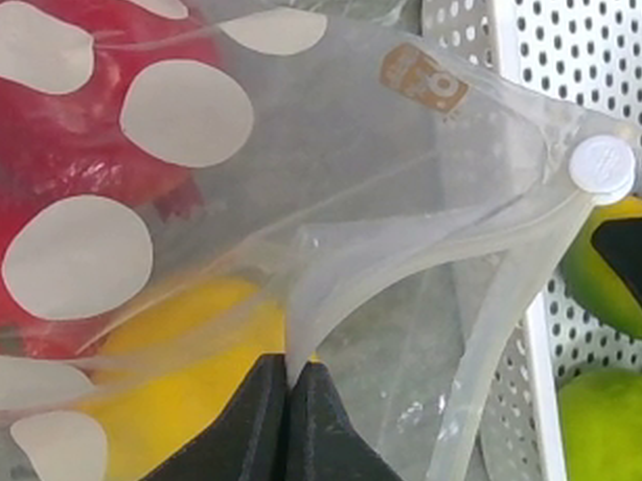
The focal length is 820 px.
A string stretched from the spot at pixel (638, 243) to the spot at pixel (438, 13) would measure 0.127 meters.
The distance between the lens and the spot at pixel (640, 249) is 0.337 meters.
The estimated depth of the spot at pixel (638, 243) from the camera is 0.338 meters.
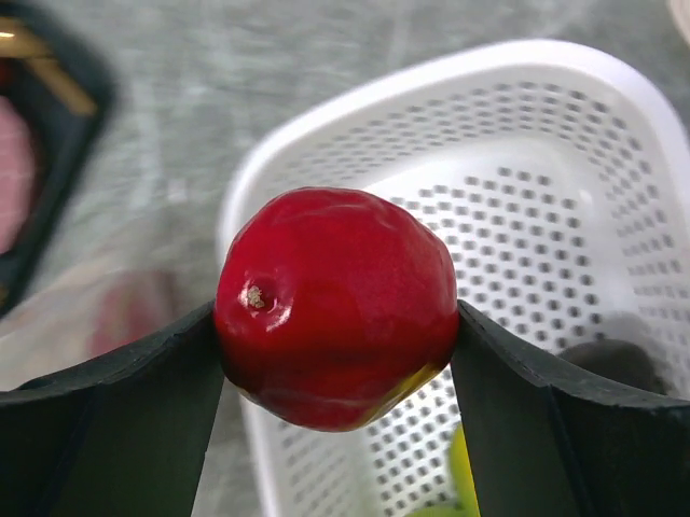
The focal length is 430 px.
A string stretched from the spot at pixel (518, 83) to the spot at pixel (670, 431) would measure 0.198 meters.
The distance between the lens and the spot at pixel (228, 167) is 0.368 meters.
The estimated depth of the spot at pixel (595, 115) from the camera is 0.206 meters.
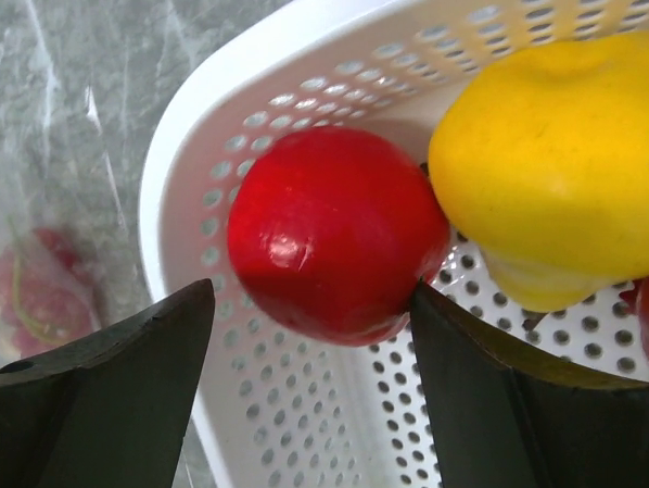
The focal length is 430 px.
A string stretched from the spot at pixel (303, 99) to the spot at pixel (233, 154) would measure 0.029 meters.
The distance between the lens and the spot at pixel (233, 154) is 0.140 meters.
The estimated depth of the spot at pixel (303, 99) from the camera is 0.130 meters.
